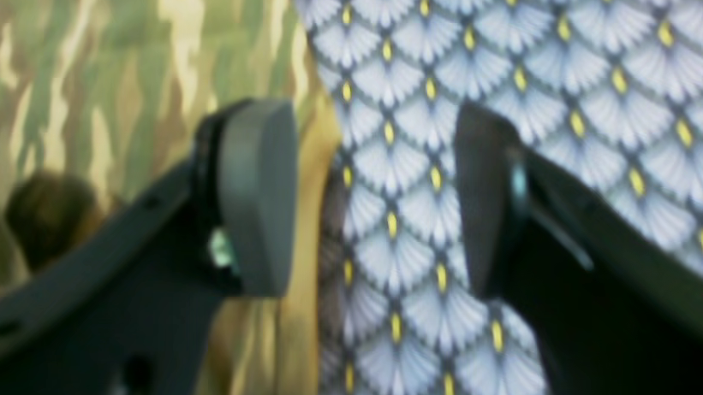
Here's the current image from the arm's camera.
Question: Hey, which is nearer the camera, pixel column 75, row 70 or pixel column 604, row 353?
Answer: pixel column 604, row 353

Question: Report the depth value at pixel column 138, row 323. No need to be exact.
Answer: 7 centimetres

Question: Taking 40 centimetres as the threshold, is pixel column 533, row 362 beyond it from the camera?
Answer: no

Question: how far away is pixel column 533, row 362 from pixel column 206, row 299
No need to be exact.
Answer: 13 centimetres

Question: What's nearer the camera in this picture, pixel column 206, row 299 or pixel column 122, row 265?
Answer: pixel column 122, row 265

